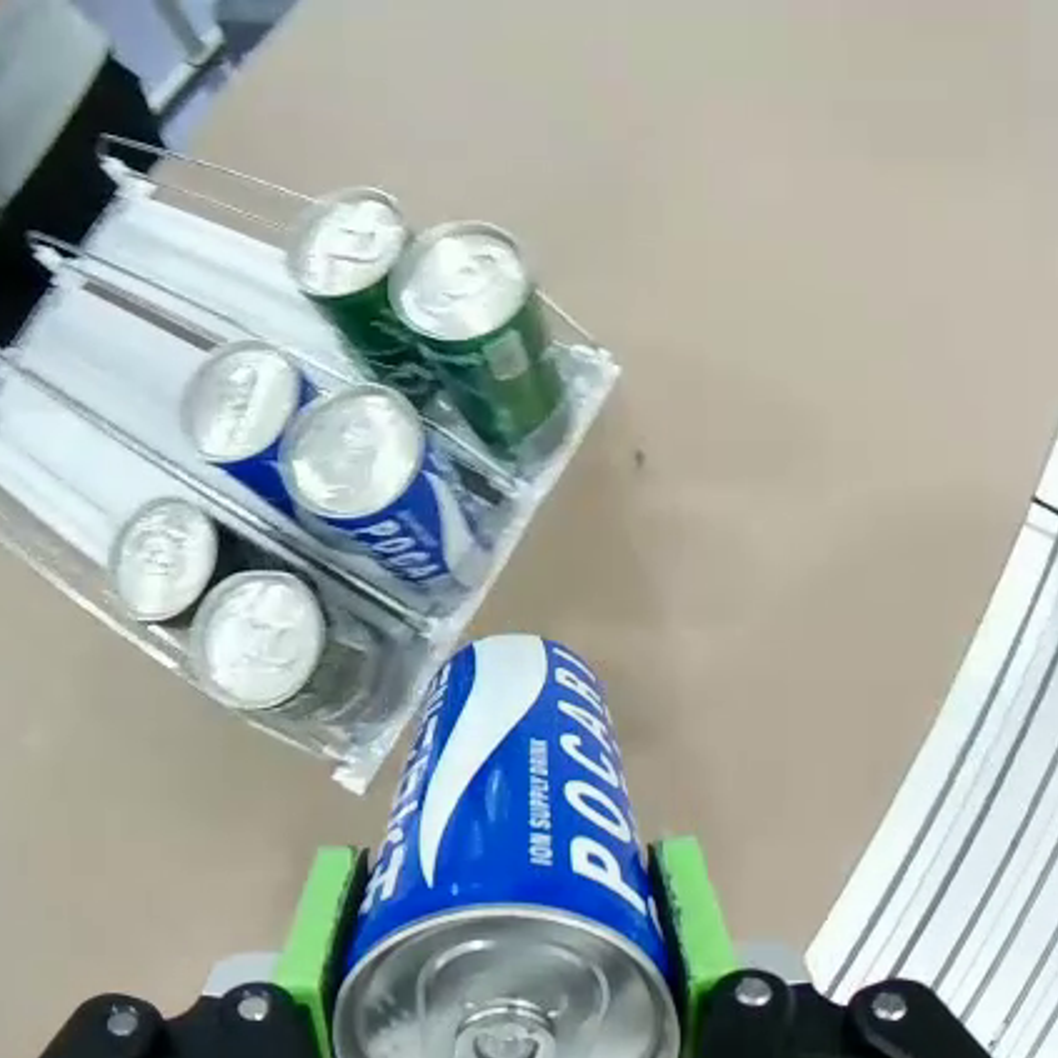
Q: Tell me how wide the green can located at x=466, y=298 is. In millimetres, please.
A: 47 millimetres
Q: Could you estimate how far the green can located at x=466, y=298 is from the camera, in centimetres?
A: 31.9 centimetres
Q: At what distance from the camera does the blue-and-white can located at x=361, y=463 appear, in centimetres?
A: 31.2 centimetres
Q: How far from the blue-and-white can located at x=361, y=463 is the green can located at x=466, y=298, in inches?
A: 2.9 inches
